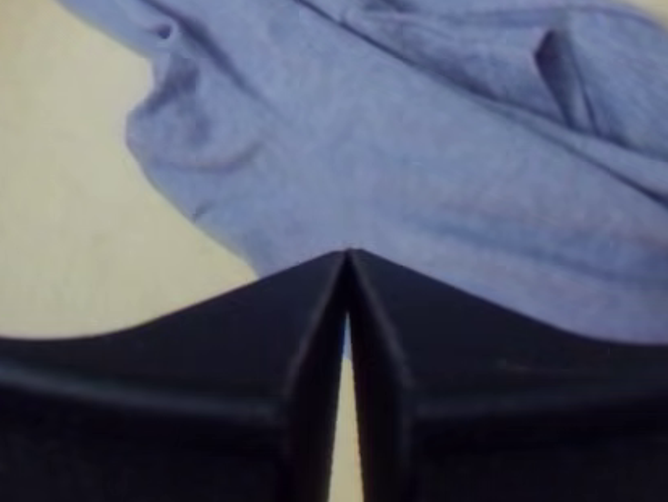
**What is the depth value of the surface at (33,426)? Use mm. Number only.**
42

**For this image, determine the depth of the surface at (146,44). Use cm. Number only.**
28.8

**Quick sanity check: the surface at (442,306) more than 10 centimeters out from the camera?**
no

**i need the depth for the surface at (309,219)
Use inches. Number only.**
9.6

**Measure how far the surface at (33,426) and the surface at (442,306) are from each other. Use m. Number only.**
0.050

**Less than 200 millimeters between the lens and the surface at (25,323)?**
no

